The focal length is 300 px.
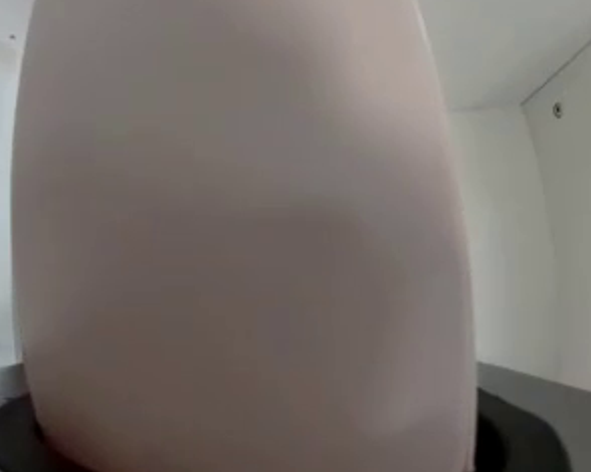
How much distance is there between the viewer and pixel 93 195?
0.206 feet

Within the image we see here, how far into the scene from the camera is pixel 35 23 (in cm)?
5.8

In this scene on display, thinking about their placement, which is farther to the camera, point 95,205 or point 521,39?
point 521,39

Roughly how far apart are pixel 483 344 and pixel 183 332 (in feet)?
1.174

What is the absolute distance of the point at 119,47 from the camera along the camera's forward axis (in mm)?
62

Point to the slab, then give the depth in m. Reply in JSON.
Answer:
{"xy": [238, 199], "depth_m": 0.068}

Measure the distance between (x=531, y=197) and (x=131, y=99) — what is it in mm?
403

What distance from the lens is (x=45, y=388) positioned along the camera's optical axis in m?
0.063

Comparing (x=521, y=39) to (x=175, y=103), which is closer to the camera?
(x=175, y=103)

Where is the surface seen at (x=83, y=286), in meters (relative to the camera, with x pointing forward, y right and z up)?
(0.063, -0.050, -0.013)

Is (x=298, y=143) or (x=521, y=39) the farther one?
(x=521, y=39)

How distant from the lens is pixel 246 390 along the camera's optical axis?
0.222 feet

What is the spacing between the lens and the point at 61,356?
0.204 feet

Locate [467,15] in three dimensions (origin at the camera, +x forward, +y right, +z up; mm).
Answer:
(167, 124, 148)

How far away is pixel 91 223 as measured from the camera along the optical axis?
63mm

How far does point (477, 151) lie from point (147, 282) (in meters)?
0.374

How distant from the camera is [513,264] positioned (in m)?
0.314
